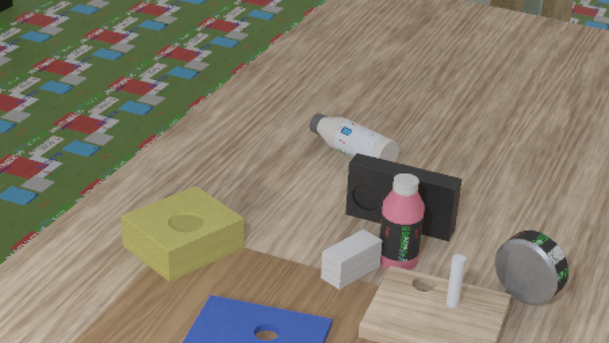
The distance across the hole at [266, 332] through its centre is 2.8 cm.
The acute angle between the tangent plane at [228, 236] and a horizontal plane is 90 deg.
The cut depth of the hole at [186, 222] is 0.3 cm.
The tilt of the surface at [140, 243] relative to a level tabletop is 90 deg.
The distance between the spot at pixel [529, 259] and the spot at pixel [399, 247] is 15.9 cm.
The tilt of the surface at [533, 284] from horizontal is 90 deg.
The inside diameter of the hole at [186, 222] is 4.3 cm.
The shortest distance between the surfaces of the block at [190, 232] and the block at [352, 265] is 11.2 cm.
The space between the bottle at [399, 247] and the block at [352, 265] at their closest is 0.6 cm.
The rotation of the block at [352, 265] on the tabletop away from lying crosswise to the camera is 44 deg.
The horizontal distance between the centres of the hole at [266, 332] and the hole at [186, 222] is 19.1 cm.
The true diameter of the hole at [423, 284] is 2.8 cm.
